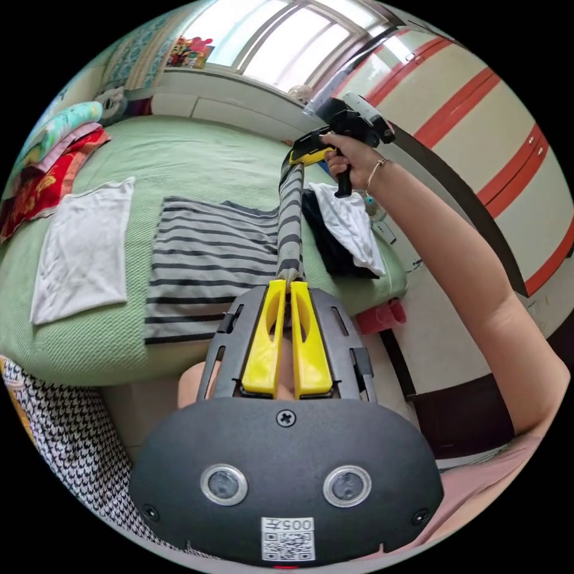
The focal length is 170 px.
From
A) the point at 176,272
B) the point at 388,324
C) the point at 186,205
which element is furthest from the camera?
the point at 388,324

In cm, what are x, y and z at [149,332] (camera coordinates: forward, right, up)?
(25.8, -28.0, -8.1)

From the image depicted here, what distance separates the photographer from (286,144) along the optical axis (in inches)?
52.76

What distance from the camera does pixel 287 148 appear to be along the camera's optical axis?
1256 millimetres

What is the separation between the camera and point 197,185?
18.41 inches

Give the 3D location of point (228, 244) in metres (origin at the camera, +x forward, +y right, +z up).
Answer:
(0.422, -0.164, 0.128)

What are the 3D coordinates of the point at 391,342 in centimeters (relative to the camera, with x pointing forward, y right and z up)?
(141.3, 98.4, -49.4)

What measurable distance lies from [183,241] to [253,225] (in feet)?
0.73

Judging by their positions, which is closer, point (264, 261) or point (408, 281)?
point (264, 261)

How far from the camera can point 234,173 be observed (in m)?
0.61

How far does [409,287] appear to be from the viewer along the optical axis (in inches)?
47.49

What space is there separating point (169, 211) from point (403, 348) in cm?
187.7

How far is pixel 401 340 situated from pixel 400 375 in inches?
15.99

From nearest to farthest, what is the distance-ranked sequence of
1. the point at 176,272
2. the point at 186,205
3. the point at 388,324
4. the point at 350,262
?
1. the point at 176,272
2. the point at 186,205
3. the point at 350,262
4. the point at 388,324

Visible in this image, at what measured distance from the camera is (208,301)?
1.108 ft

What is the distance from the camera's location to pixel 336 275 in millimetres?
597

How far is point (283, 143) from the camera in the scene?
51.81 inches

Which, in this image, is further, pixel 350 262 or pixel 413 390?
pixel 413 390

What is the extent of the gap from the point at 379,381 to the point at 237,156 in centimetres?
195.4

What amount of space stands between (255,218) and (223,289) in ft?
0.93

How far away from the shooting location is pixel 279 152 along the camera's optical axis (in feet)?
3.54

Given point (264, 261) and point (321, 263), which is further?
point (321, 263)

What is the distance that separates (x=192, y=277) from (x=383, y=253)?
1.05 meters
